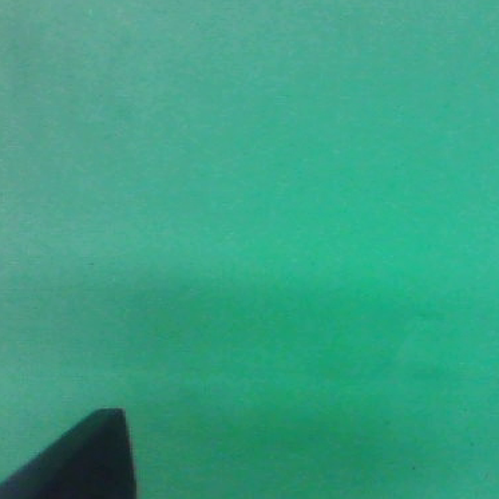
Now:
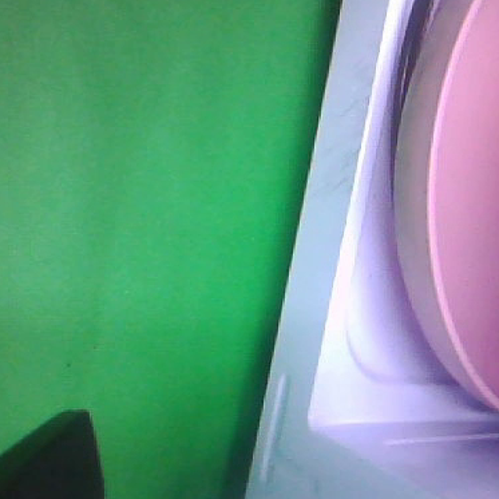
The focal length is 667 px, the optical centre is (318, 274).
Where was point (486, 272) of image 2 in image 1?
out of view
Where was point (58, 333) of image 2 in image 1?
out of view
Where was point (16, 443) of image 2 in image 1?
on the gripper
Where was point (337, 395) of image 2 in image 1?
out of view
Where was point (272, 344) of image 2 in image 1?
out of view
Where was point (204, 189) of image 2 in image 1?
out of view
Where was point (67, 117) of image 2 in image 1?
out of view
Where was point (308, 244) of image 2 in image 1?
out of view
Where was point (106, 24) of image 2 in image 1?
out of view
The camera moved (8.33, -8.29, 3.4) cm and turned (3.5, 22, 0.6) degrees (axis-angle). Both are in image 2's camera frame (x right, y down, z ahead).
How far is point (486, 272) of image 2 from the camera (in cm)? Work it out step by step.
In image 1: out of view, so can't triangulate
Estimated depth ≈ 27.7 cm
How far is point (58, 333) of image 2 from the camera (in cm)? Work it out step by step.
In image 1: out of view, so can't triangulate
Estimated depth ≈ 22.0 cm
